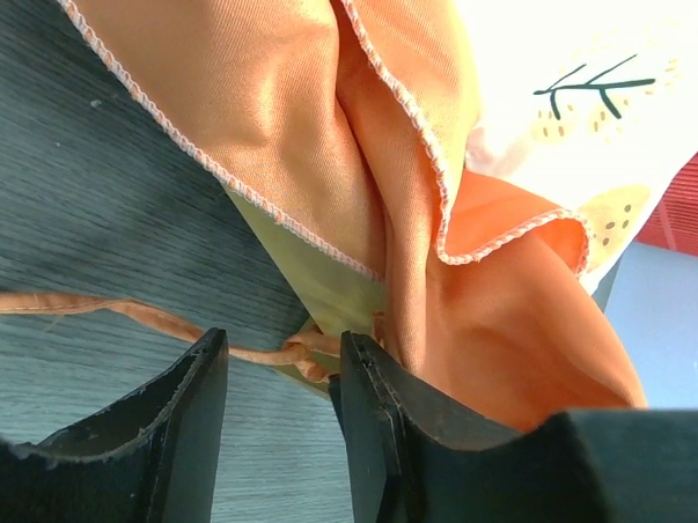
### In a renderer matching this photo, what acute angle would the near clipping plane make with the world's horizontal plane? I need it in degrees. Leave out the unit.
53

